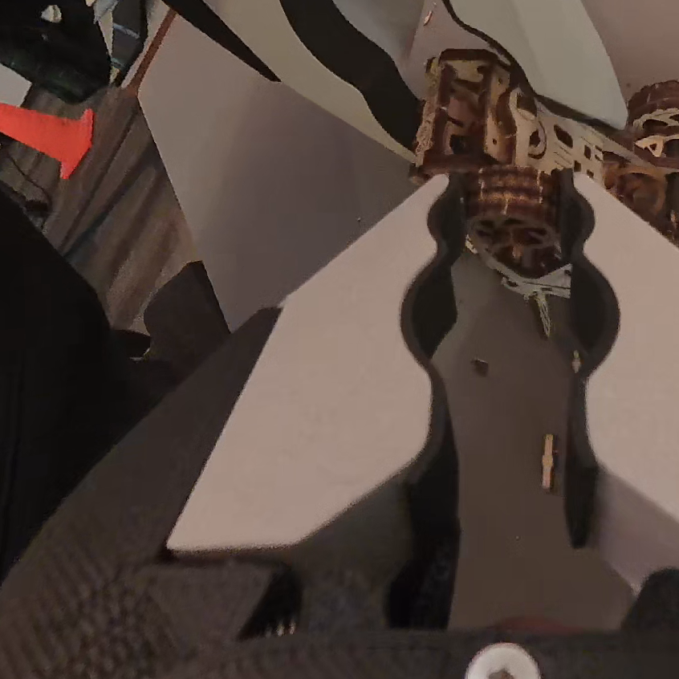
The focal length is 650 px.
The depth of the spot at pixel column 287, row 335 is 4 in.
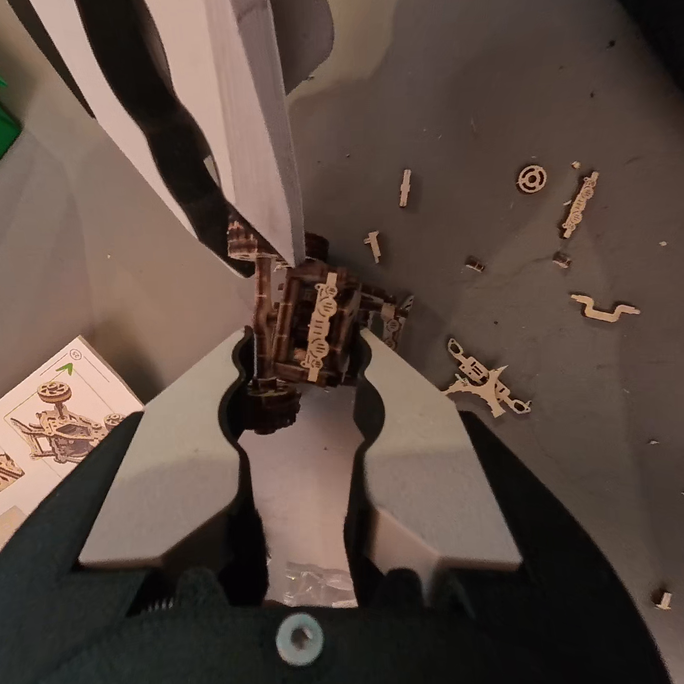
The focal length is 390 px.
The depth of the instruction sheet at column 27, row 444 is 8 in.
